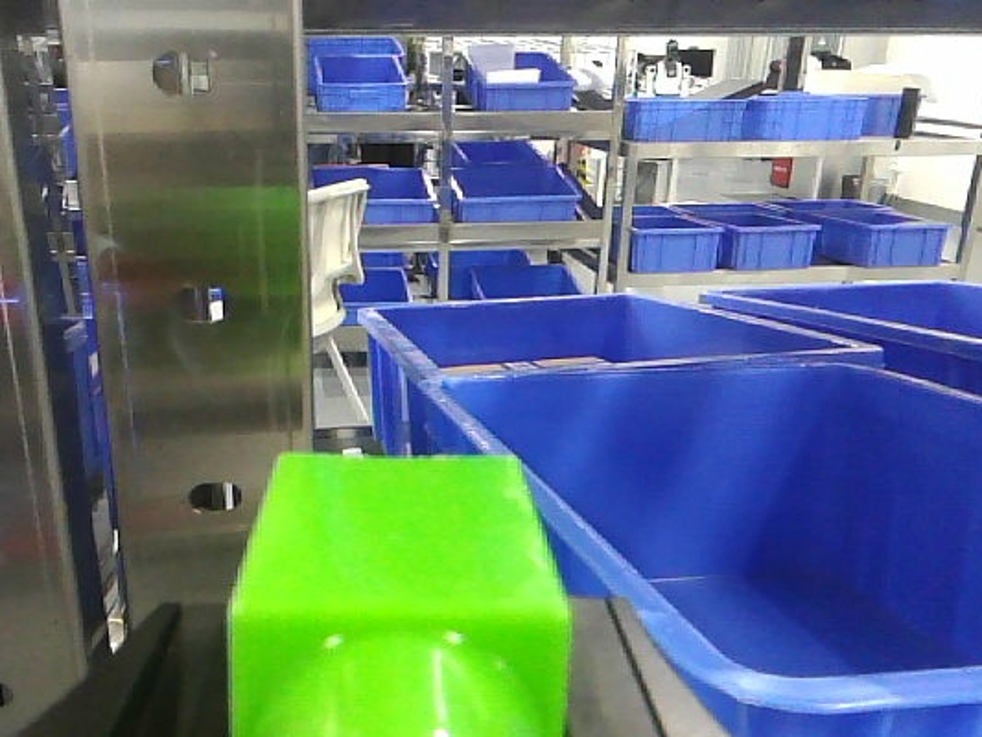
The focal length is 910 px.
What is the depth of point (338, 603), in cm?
8.4
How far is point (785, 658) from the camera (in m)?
0.565
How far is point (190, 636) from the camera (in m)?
0.106
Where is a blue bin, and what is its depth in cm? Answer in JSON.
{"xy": [785, 514], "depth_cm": 66.4}
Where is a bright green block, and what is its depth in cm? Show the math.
Location: (400, 612)
Opposite edges: (233, 669), (566, 669)
Size in pixels = 566 - 233 = 333 px
Actual size ≈ 3.1 cm
Distance = focal length * actual size / size in pixels = 910 * 3.1 / 333 = 8.5 cm
